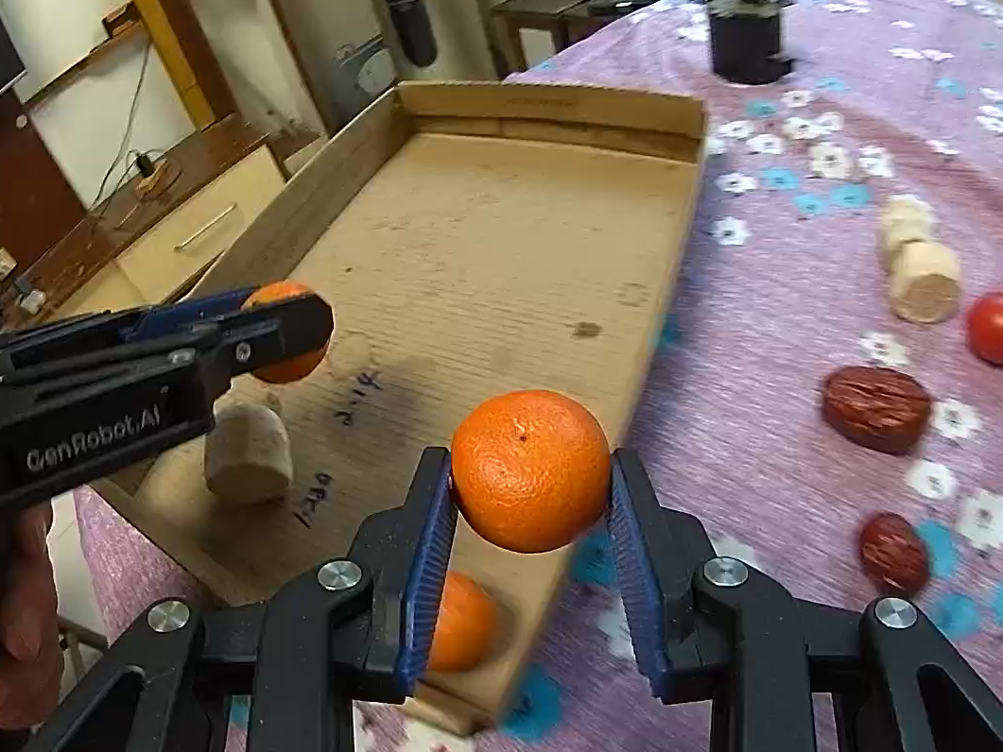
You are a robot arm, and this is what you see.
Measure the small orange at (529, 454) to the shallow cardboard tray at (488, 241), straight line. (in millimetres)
194 mm
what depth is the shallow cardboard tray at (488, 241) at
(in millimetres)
289 mm
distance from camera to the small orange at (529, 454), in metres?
0.107 m
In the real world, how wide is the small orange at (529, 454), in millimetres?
30 mm
